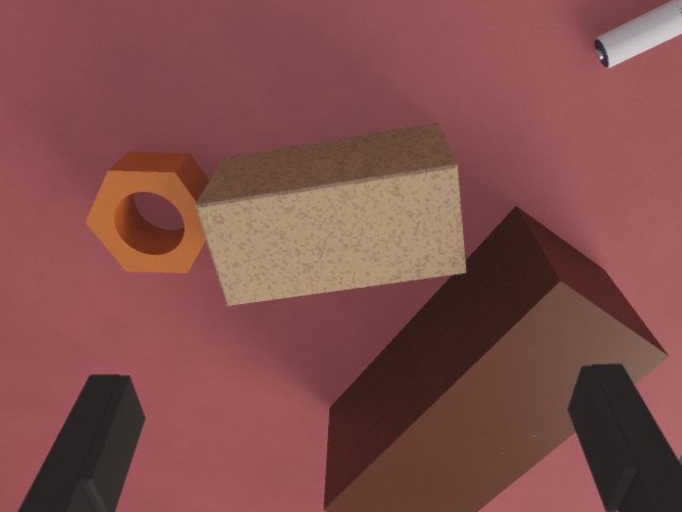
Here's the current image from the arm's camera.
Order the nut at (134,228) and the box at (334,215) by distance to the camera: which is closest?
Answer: the box
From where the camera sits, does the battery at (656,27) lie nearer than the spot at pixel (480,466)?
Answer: yes
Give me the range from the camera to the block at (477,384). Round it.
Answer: 19 cm
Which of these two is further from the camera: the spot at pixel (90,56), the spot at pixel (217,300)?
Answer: the spot at pixel (217,300)
